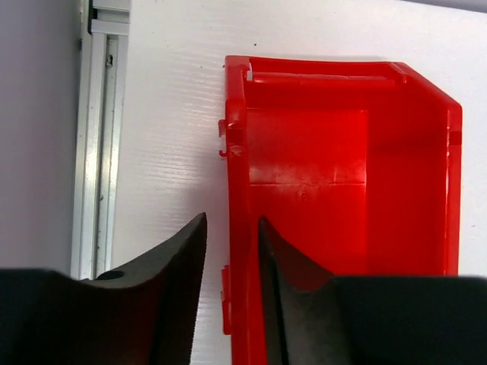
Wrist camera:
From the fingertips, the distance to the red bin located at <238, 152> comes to 0.03m.
